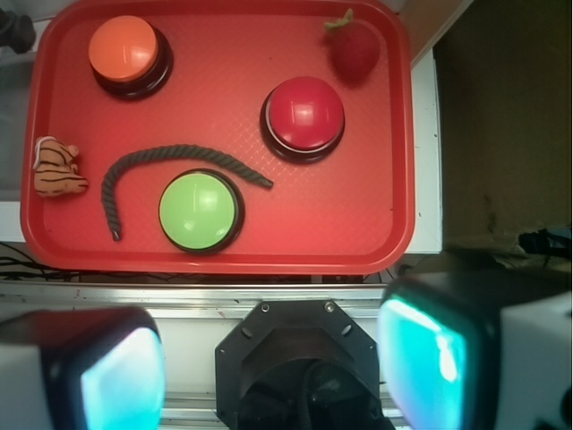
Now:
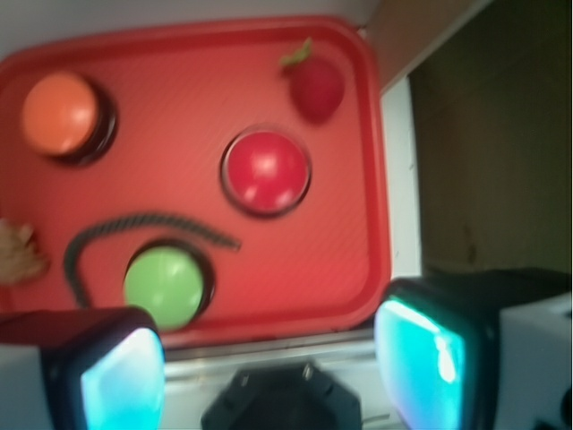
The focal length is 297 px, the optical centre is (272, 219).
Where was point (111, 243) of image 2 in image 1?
[151, 171]
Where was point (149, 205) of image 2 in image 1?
[192, 140]
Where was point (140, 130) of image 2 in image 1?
[192, 74]
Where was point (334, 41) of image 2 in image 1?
[371, 20]
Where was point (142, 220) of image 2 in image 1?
[183, 153]
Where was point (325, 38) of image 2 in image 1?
[364, 16]
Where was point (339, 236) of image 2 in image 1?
[365, 188]
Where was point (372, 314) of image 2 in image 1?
[391, 267]
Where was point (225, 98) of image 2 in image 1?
[271, 56]
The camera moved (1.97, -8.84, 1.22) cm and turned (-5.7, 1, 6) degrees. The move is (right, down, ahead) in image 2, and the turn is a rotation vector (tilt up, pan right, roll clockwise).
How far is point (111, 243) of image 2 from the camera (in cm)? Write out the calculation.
In image 1: (151, 171)
Lens distortion: small
Without the rotation = (151, 171) rotated by (5.7, -1, -6) degrees = (136, 153)
Parallax in y = 153 - 243 = -90 px
Pixels from centre = 153 - 219 = -66 px
Depth = (focal length · move down - pixels from centre · move ahead) / parallax = (297 · (-8.84) - (-66) · 1.22) / (-90) = (-2625.48 - (-80.52)) / (-90) = -2544.96 / (-90) = 28.3 cm
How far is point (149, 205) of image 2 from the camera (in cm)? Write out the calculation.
In image 1: (192, 140)
Lens distortion: small
Without the rotation = (192, 140) rotated by (5.7, -1, -6) degrees = (174, 116)
Parallax in y = 116 - 205 = -89 px
Pixels from centre = 116 - 219 = -103 px
Depth = (focal length · move down - pixels from centre · move ahead) / parallax = (297 · (-8.84) - (-103) · 1.22) / (-89) = (-2625.48 - (-125.66)) / (-89) = -2499.82 / (-89) = 28.1 cm
